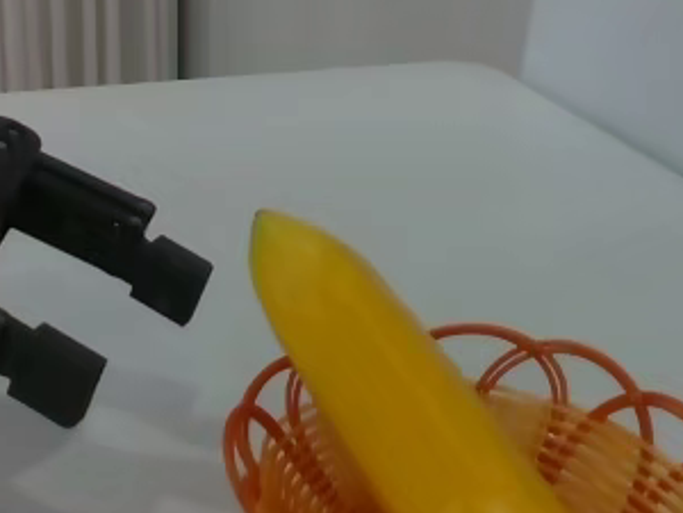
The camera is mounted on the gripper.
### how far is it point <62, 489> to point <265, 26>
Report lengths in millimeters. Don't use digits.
One thousand two hundred sixty-eight millimetres

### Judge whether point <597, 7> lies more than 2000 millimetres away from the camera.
No

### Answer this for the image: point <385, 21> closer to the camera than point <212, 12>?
Yes

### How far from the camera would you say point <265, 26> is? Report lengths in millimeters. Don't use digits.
One thousand six hundred five millimetres

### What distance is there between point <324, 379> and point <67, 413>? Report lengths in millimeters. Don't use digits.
Sixty-four millimetres

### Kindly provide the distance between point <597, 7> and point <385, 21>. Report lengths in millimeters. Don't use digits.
Six hundred forty-seven millimetres

